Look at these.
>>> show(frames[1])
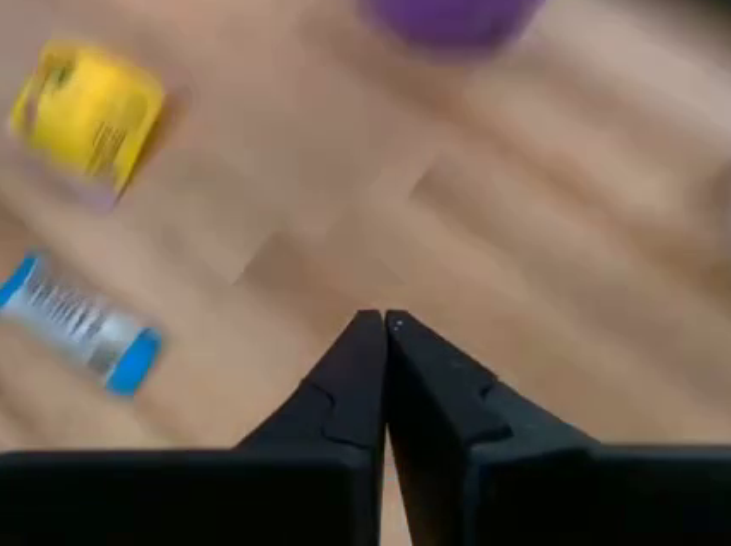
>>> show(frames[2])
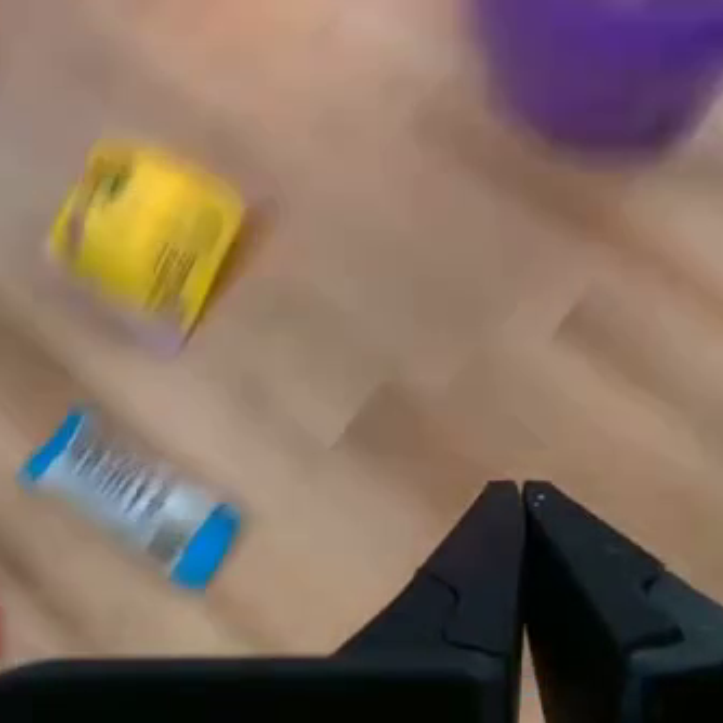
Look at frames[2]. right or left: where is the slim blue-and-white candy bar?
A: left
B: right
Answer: A: left
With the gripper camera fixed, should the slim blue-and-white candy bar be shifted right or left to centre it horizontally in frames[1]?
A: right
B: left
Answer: A: right
